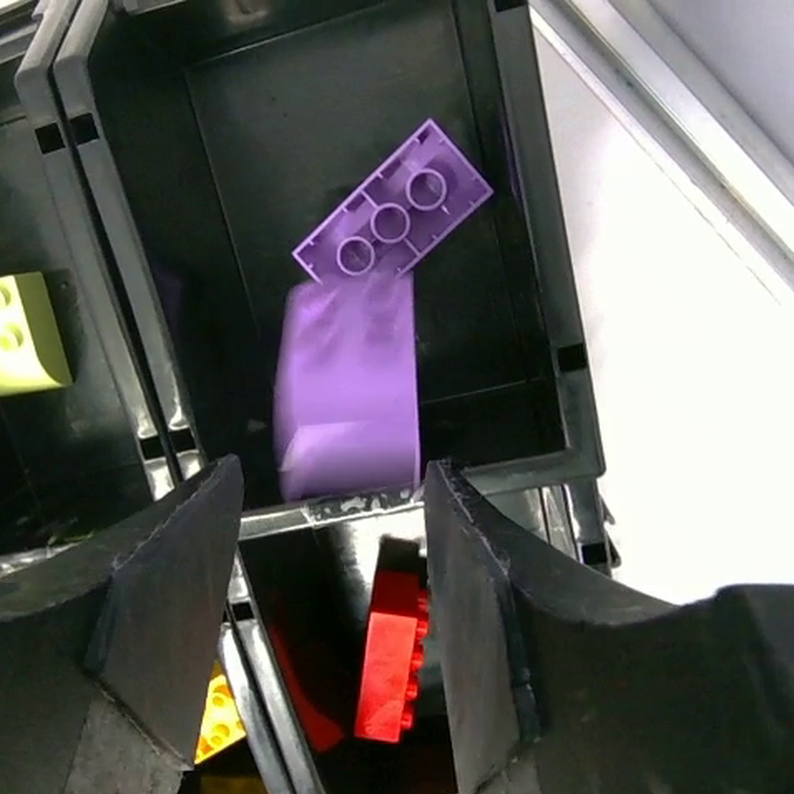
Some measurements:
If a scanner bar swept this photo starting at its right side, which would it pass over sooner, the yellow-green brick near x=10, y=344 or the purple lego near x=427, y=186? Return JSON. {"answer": "the purple lego"}
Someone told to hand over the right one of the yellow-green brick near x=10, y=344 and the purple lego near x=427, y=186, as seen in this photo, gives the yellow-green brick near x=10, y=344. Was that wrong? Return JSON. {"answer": "yes"}
